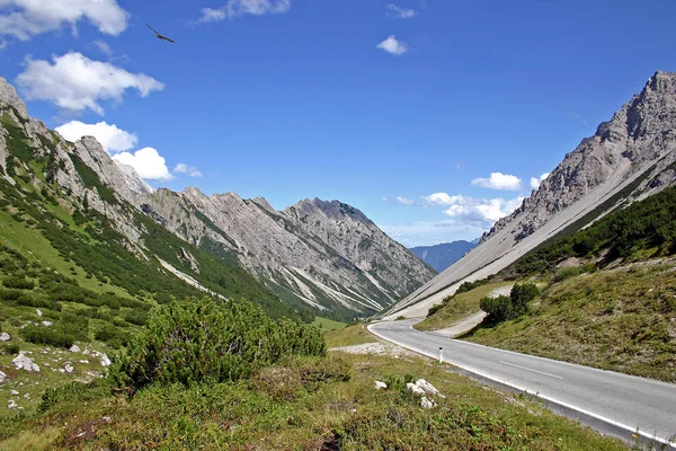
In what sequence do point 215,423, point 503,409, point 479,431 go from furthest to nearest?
point 503,409 → point 215,423 → point 479,431

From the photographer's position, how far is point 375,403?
9250 mm

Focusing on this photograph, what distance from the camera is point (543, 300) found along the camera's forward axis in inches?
1298

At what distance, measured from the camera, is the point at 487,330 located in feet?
111

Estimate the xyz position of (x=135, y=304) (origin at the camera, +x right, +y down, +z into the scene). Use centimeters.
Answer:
(-2095, 823, 3938)

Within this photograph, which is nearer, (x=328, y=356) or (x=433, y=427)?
(x=433, y=427)

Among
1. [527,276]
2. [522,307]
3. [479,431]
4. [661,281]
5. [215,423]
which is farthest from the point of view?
[527,276]

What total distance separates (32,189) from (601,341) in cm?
9436

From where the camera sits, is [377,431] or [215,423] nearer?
[377,431]

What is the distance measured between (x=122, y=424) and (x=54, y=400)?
5.11 meters

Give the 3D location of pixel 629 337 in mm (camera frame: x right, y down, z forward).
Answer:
(14149, 5446, 18469)

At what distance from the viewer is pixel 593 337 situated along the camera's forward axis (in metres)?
20.4

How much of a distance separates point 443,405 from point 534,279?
52562 millimetres

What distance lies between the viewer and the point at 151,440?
7.43m

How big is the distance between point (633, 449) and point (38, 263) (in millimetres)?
47618

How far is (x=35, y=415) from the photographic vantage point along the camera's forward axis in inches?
408

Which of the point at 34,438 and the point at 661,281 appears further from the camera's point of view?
the point at 661,281

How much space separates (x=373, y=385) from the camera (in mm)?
11695

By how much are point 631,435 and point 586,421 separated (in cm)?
135

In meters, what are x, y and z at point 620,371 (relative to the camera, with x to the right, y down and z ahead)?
(12.25, 6.33, 16.50)

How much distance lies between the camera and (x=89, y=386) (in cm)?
1247

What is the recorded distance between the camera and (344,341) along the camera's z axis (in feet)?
137

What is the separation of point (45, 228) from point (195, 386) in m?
55.6
